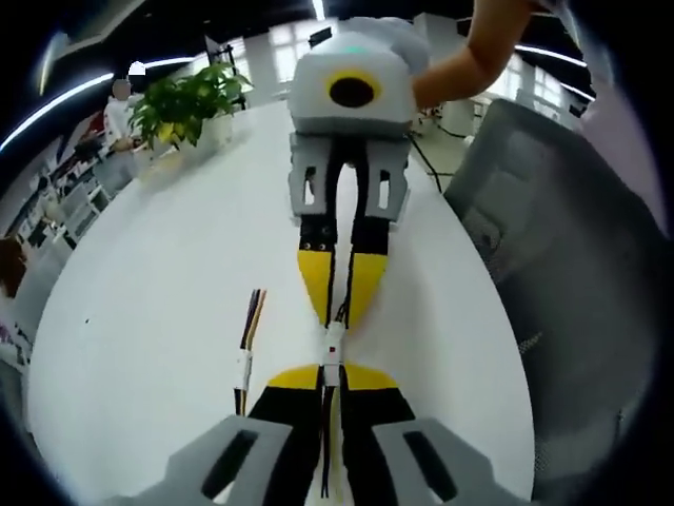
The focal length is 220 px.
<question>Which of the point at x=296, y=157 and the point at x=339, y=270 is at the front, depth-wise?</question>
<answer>point at x=296, y=157</answer>
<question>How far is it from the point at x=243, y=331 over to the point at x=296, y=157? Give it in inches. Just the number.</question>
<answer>6</answer>
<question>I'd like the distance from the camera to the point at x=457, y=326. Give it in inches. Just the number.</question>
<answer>6</answer>
